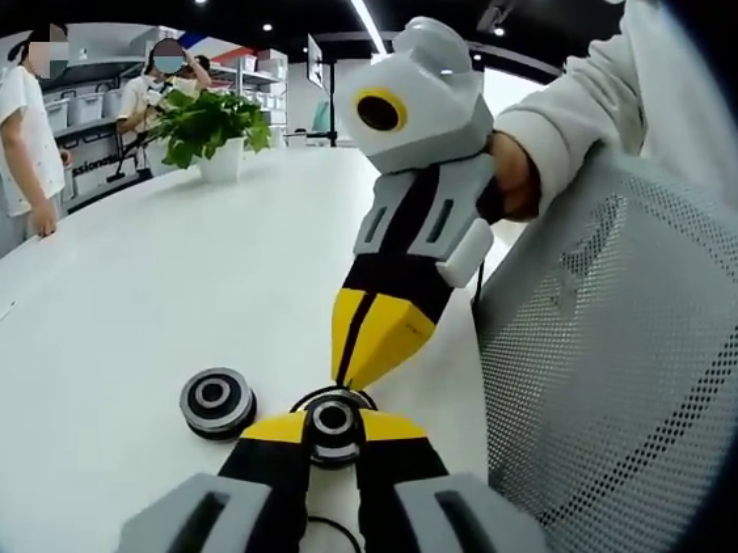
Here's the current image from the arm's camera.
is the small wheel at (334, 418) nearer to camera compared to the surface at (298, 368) Yes.
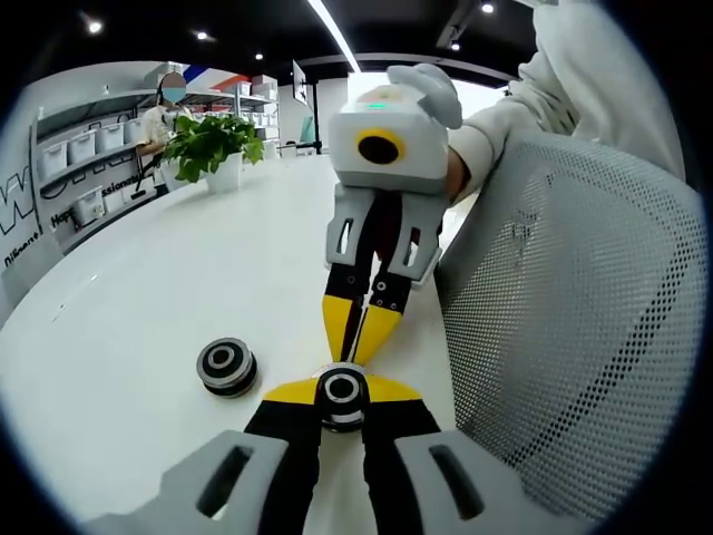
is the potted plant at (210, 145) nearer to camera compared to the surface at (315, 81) Yes.
